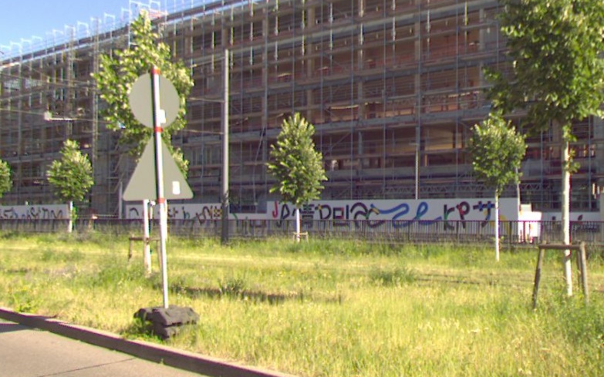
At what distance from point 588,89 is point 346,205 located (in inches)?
1595

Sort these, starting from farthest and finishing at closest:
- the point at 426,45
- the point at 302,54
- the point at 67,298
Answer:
the point at 302,54 > the point at 426,45 > the point at 67,298

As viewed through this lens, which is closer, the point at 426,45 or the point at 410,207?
the point at 410,207

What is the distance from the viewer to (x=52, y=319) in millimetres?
9860

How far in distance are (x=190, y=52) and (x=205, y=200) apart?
16.3 m

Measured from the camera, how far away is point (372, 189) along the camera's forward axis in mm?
57658

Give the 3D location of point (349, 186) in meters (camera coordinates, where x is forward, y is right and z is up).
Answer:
(58.74, 3.71, 0.09)

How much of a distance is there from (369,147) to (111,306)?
2310 inches

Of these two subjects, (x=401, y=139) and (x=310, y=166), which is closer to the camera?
(x=310, y=166)

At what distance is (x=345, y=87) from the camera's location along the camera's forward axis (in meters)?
61.1

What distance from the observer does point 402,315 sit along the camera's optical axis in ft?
34.2

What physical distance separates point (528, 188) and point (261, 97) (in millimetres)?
26456

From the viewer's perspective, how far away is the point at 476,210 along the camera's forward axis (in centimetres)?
4337

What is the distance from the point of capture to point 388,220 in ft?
157

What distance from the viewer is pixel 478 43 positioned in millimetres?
51885

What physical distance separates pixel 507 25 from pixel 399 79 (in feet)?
154

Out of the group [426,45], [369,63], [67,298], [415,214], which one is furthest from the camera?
[369,63]

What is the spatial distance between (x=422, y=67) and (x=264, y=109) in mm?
15434

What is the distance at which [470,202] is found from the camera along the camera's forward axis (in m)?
43.8

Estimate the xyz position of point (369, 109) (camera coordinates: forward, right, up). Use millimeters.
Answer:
(68825, 6156, 6937)

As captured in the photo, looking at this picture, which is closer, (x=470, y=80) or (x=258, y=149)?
(x=470, y=80)

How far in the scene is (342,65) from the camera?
235 ft

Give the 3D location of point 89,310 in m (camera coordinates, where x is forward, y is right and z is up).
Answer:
(10.42, -2.79, -1.58)
